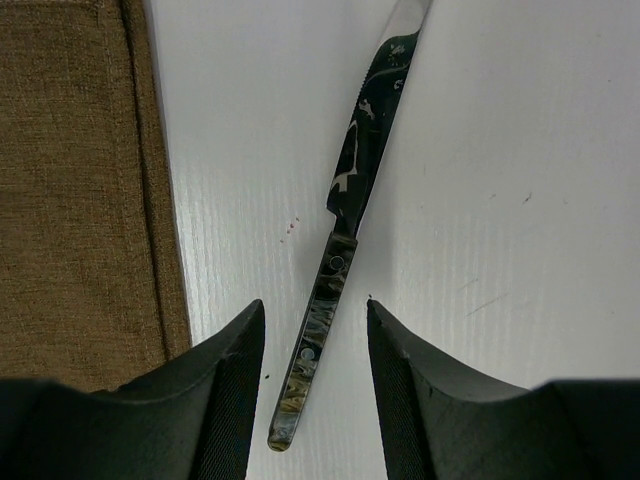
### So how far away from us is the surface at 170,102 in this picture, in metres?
Around 0.161 m.

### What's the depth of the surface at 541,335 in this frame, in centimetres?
Around 19.1 cm.

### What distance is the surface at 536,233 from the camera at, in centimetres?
Around 17.7 cm.

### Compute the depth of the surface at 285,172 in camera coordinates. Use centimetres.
Around 16.9 cm.

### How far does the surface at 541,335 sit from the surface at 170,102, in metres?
Around 0.203 m.

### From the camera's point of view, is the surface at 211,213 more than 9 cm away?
Yes.

